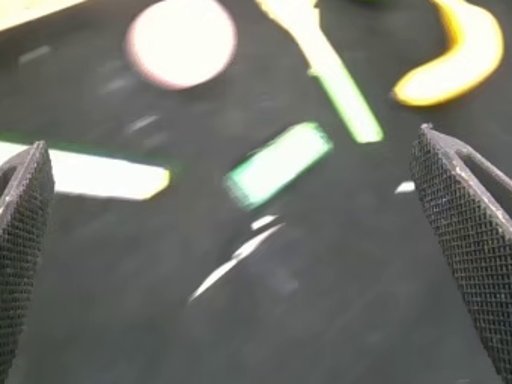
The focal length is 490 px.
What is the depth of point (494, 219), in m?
0.088
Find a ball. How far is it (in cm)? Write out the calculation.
Location: (179, 44)
Edge pixels: (168, 1), (196, 85)
Apparent size = √((196 − 168)² + (85 − 1)²) = 89 px
Physical size ≈ 6.4 cm
Depth = focal length × physical size ÷ apparent size = 490 × 6.4 ÷ 89 = 35.2 cm
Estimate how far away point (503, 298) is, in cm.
8.6
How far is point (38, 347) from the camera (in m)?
0.269
